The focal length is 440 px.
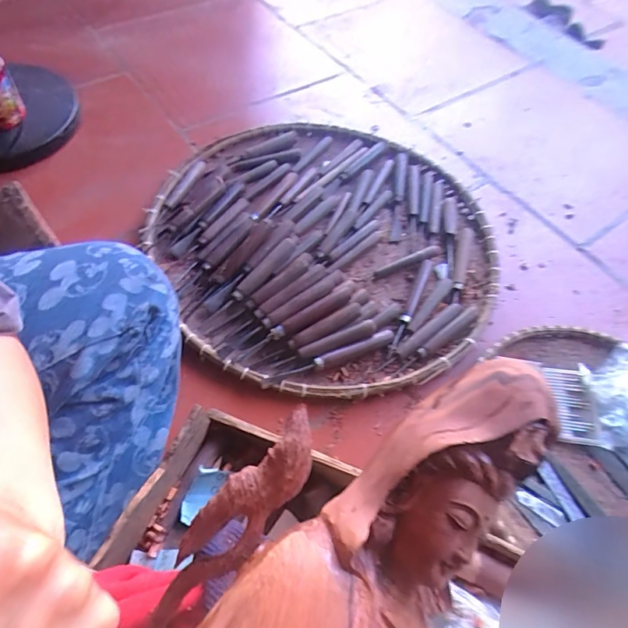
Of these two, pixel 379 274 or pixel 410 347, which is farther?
pixel 379 274

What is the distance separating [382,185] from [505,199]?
21.7 centimetres

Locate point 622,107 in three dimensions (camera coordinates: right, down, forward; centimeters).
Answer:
(58.0, -38.7, 82.3)

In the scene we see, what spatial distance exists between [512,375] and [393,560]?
0.114 meters

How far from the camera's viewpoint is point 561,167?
76.5cm

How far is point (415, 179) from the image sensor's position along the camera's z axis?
74.3 cm

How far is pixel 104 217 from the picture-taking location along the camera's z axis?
2.360ft

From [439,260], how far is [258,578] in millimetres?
545

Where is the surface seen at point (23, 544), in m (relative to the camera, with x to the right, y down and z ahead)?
(-0.085, 0.067, 0.128)

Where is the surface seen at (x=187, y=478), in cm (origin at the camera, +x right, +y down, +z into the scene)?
(-12.7, 16.5, 43.9)

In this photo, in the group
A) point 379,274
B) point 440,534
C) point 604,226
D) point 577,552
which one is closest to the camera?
point 440,534

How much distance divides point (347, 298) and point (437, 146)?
413 millimetres

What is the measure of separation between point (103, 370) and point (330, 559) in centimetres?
27.2

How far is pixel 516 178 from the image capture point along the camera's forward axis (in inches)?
30.88

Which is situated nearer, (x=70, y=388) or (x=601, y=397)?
(x=70, y=388)

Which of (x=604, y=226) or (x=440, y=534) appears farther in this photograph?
(x=604, y=226)

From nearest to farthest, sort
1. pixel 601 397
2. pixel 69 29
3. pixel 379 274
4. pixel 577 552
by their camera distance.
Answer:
pixel 577 552, pixel 601 397, pixel 379 274, pixel 69 29

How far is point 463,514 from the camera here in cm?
21.5

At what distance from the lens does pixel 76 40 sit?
0.865 m

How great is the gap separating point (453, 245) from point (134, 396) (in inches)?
19.59

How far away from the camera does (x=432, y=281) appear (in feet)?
2.127

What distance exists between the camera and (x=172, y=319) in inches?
17.18

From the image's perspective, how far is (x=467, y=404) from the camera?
0.771ft
